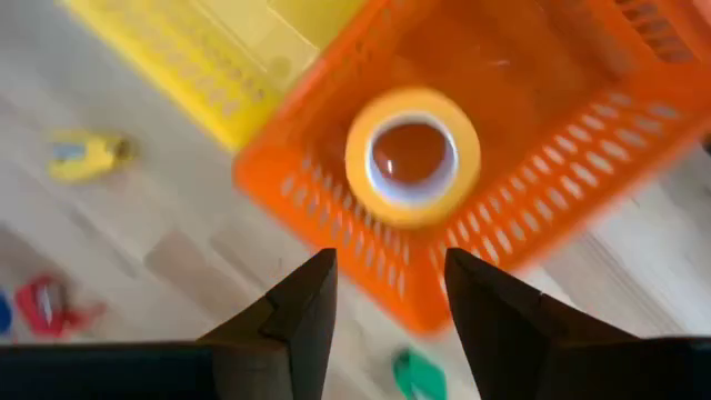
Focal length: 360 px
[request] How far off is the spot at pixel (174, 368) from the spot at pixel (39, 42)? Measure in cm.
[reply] It comes to 23.5cm.
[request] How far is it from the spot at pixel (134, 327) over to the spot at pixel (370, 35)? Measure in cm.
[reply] 24.7cm or so.
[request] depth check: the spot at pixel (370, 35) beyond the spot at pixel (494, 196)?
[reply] No
